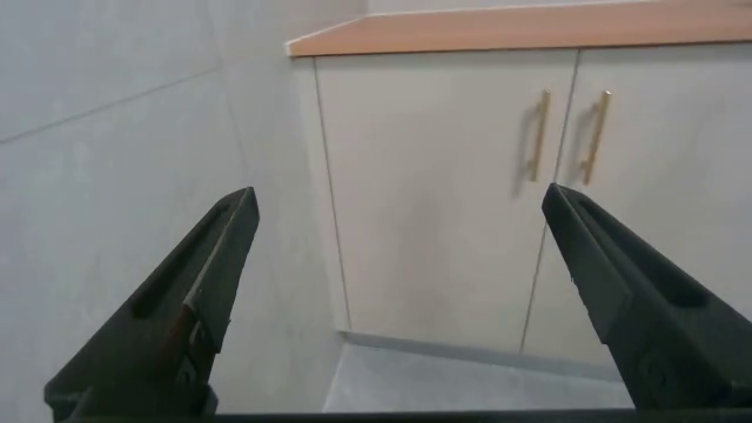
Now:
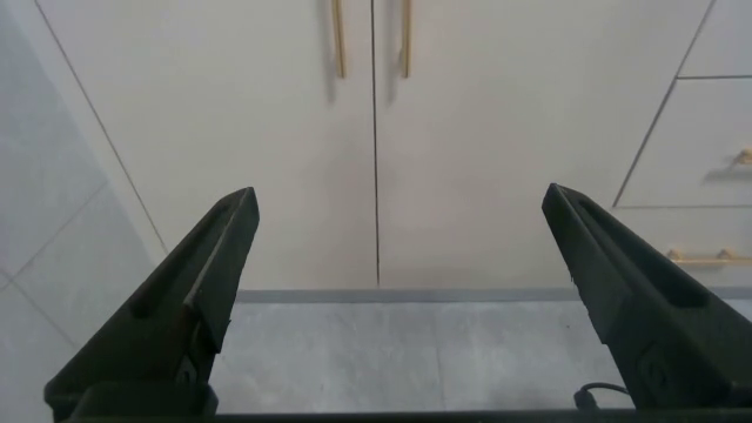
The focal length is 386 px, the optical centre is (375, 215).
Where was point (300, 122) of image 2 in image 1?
[486, 209]
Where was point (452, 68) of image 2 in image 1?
[624, 178]
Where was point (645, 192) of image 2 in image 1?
out of view
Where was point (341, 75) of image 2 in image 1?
[532, 179]
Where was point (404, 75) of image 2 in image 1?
[585, 183]
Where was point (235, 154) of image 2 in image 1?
[427, 228]
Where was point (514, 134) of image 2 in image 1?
[671, 232]
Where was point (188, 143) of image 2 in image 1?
[393, 218]
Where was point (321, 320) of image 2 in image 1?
[458, 373]
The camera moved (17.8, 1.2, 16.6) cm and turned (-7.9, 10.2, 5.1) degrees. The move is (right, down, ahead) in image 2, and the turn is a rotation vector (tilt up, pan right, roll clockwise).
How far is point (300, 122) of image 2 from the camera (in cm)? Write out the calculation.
Same point in image 1: (486, 209)
Lens distortion: small
Corrected for the turn = (486, 209) rotated by (7.9, -10.2, -5.1) degrees = (412, 150)
Disparity in x = 412 - 300 = 112 px
Pixels from centre = 412 - 375 = 37 px
Depth = (focal length * move right - pixels from centre * move ahead) / disparity = (386 * 17.8 - 37 * 16.6) / 112 = (6870.8 - 614.2) / 112 = 6256.6 / 112 = 55.9 cm
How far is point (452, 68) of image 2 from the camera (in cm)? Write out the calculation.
Same point in image 1: (624, 178)
Lens distortion: small
Corrected for the turn = (624, 178) rotated by (7.9, -10.2, -5.1) degrees = (535, 111)
Disparity in x = 535 - 452 = 83 px
Pixels from centre = 535 - 375 = 160 px
Depth = (focal length * move right - pixels from centre * move ahead) / disparity = (386 * 17.8 - 160 * 16.6) / 83 = (6870.8 - 2656) / 83 = 4214.8 / 83 = 50.8 cm
